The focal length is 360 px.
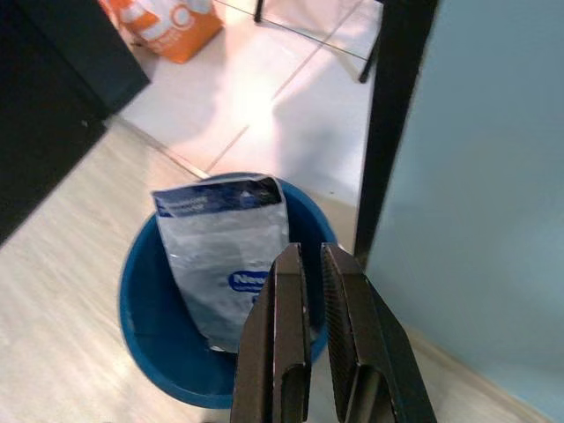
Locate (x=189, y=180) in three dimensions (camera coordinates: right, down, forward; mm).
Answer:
(-219, -66, 846)

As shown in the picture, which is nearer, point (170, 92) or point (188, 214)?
point (188, 214)

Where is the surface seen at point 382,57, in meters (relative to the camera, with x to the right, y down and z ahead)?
(0.045, -0.068, 0.162)

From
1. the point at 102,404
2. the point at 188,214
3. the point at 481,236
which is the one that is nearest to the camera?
the point at 481,236

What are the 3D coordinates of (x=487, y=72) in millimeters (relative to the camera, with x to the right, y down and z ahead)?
(79, -52, 138)

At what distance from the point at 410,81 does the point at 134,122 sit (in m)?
0.92

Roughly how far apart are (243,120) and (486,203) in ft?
2.48

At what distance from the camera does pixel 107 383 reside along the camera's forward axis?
67.8cm

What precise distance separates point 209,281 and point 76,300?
0.41 m

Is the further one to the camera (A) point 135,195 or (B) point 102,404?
(A) point 135,195

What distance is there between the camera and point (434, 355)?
59.5cm

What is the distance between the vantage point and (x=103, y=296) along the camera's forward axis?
75.6cm

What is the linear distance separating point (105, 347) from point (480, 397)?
682mm

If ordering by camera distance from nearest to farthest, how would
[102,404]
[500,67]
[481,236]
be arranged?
[500,67] → [481,236] → [102,404]

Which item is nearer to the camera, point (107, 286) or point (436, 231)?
point (436, 231)

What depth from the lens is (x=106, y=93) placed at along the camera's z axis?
2.945 feet

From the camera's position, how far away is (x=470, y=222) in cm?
22.9

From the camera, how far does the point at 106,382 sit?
678 millimetres

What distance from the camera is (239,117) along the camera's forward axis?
901mm

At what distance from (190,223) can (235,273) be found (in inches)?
4.03

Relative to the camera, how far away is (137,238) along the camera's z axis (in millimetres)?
476

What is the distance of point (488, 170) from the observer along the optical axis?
7.10 inches

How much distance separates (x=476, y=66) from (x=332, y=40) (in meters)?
0.91
